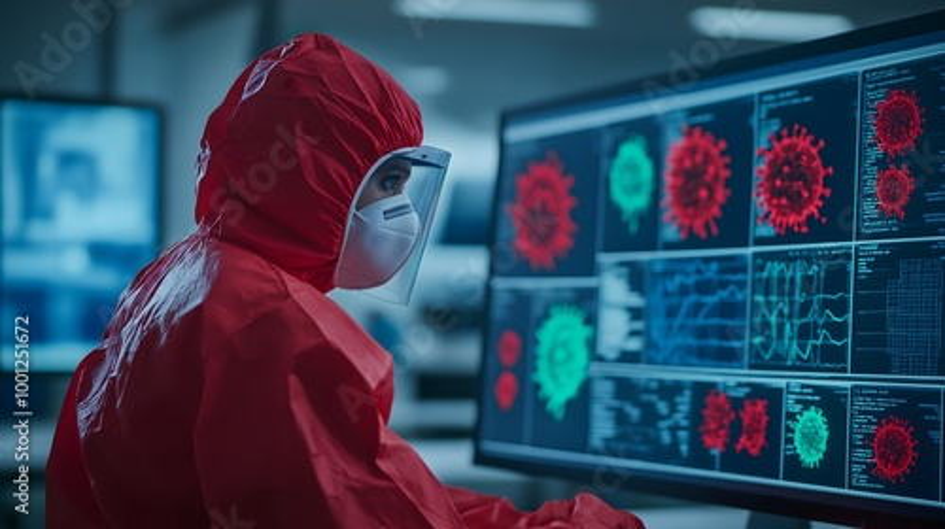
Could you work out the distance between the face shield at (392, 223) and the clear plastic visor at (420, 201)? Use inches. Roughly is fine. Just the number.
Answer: 5
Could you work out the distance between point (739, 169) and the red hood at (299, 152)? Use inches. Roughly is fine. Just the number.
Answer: 22
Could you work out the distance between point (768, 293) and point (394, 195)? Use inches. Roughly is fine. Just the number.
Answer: 20
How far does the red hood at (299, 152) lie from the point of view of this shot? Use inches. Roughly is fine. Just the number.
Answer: 81
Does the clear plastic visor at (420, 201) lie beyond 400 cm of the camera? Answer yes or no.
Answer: no
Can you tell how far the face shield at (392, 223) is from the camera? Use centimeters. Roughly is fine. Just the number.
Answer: 225
